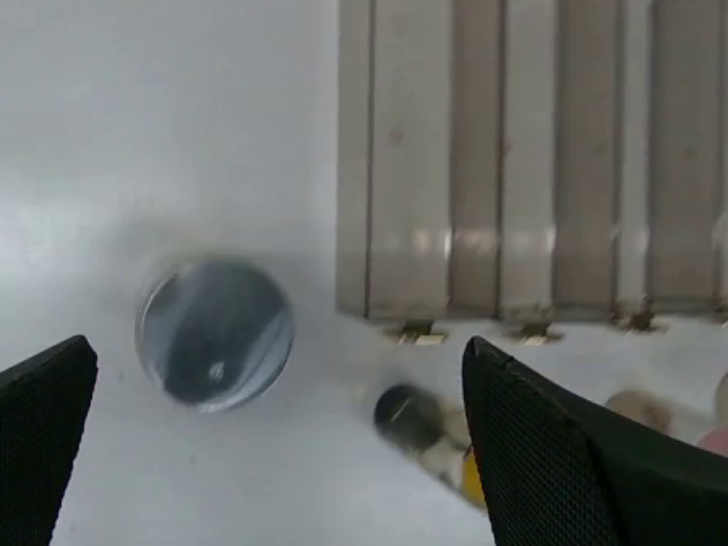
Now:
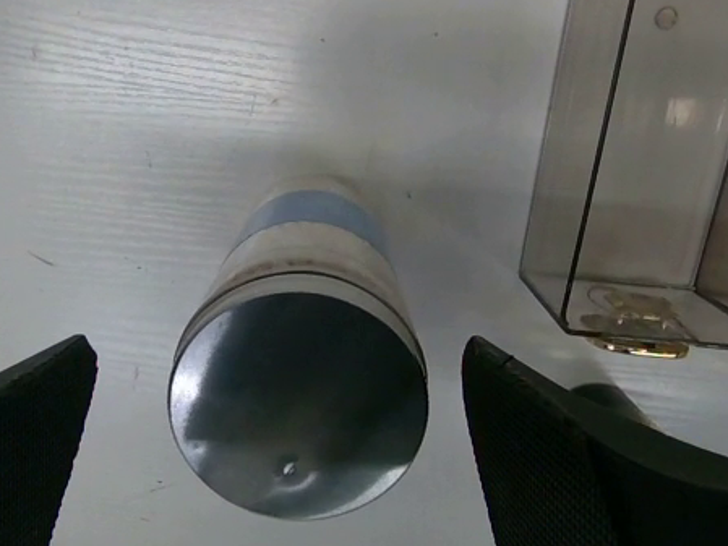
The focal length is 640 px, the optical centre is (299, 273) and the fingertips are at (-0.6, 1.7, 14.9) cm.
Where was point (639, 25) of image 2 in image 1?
[382, 142]
